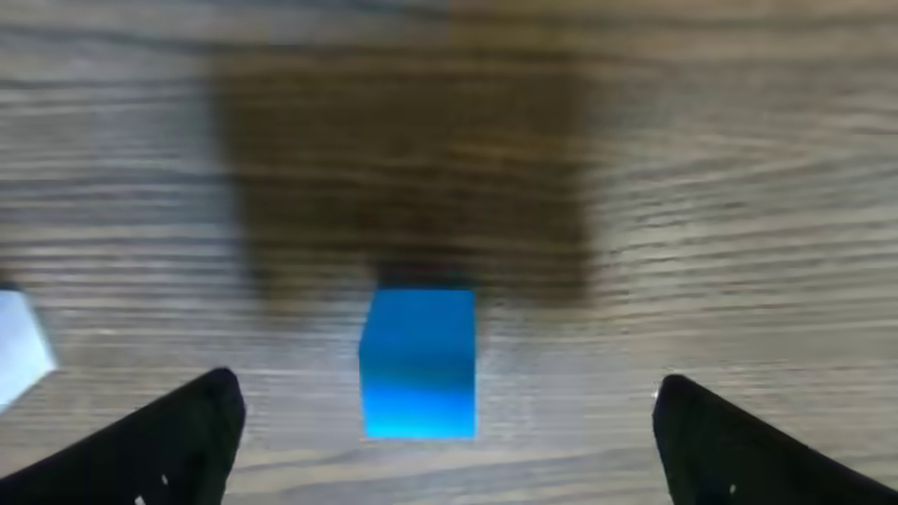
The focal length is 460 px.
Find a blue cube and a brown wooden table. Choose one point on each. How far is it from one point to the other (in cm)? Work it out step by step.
Blue cube: at (418, 364), depth ≈ 9.9 cm
Brown wooden table: at (702, 211), depth ≈ 11.0 cm
Gap across the image ≈ 7.6 cm
Depth gap = 11.0 - 9.9 = 1.1 cm
Straight-line distance = √(gap across the image² + depth gap²) = √(7.6² + 1.1²) = 7.7 cm
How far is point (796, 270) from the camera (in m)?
0.116
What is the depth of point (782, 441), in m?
0.071
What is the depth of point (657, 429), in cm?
9.9
